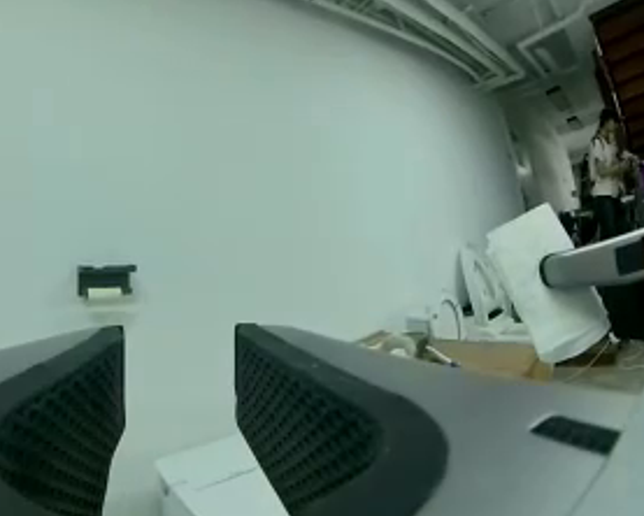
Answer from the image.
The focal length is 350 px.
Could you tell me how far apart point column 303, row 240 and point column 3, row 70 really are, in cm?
144.4 cm
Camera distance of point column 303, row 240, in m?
1.687 m.
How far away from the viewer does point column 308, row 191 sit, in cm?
Maybe 171.9 cm.
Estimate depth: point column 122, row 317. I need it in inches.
About 42.4 in from the camera.
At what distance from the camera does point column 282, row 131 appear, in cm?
Approximately 162.0 cm.
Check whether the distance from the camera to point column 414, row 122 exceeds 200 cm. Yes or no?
Yes.
